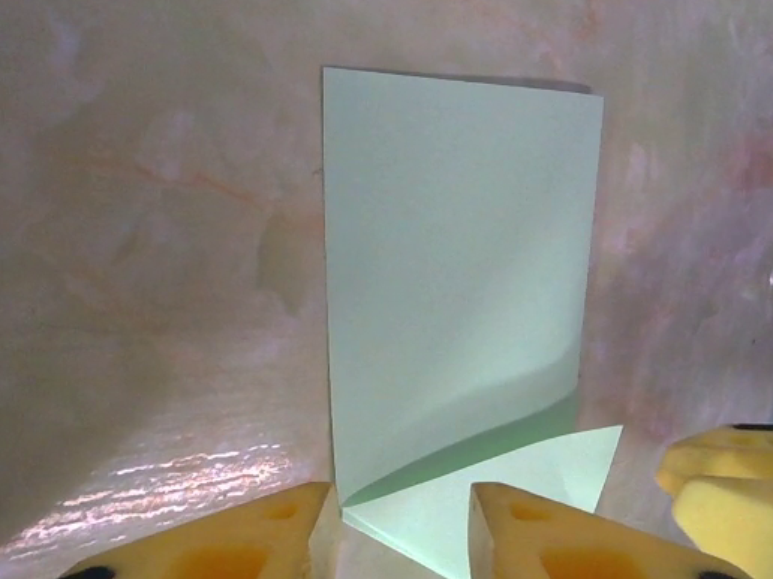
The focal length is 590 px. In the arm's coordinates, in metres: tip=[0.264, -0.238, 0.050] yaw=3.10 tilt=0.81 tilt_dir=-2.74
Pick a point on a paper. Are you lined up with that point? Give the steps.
Paper: pixel (460, 183)
Going straight down, the gripper lands at: (279, 408)
Gap right in the picture ≈ 0.052 m
Gap up in the picture ≈ 0.046 m
Picture right, in the arm's axes = (cos(yaw), sin(yaw)) = (cos(3.10), sin(3.10)) = (-0.999, 0.042)
Picture up, in the arm's axes = (-sin(yaw), cos(yaw)) = (-0.042, -0.999)
Move = gap right * picture right + gap up * picture up = 0.052 * (-0.999, 0.042) + 0.046 * (-0.042, -0.999) = (-0.054, -0.044) m
Goal = tip + move = (0.264, -0.238) + (-0.054, -0.044) = (0.210, -0.282) m
Distance to move = sqrt((-0.054)^2 + (-0.044)^2) = 0.070 m
Lined up (within 0.02 m)? 0.070 >= 0.02, so no
